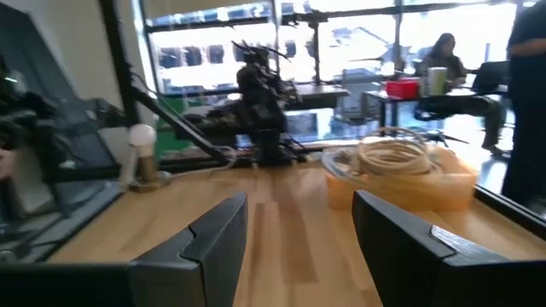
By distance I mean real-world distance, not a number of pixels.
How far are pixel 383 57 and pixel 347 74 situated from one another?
55.2cm

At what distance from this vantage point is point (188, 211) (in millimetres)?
544

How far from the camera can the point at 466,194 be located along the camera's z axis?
45.2cm

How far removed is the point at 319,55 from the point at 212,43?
224.4 centimetres

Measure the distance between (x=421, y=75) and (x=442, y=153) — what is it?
6.887 ft

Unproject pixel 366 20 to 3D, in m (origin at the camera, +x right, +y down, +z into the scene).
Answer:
(1.064, -1.627, 3.325)

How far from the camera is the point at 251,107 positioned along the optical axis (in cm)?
60.1

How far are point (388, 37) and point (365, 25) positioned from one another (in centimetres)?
32.2

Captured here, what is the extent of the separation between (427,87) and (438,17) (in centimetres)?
163.5

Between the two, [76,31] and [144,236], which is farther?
[76,31]

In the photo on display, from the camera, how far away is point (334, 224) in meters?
0.46

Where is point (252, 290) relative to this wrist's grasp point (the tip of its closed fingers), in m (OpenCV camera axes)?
(-0.043, 0.146, 0.224)

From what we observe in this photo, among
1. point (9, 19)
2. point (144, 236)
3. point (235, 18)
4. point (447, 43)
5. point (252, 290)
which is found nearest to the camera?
point (252, 290)

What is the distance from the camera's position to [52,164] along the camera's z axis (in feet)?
2.48

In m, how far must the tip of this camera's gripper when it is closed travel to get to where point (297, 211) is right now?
0.41

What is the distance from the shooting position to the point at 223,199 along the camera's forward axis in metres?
0.58

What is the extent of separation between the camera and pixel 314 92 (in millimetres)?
1173

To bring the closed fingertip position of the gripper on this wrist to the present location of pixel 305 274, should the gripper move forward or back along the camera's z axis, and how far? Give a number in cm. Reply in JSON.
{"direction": "forward", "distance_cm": 24.4}

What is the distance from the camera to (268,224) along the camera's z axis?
1.557 ft

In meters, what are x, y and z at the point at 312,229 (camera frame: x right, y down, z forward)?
(0.056, 0.123, 0.450)

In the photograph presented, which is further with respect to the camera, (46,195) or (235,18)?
(235,18)

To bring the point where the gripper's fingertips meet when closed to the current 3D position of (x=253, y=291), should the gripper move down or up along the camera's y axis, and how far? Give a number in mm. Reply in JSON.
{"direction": "down", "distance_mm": 147}

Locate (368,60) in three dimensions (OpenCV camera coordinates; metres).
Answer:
(1.103, -1.149, 3.358)

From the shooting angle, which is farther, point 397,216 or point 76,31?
point 76,31

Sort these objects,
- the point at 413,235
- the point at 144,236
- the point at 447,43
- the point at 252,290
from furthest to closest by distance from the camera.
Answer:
the point at 447,43, the point at 144,236, the point at 252,290, the point at 413,235

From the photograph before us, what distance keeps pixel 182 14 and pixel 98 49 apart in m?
1.02

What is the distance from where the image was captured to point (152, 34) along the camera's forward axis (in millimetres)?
3260
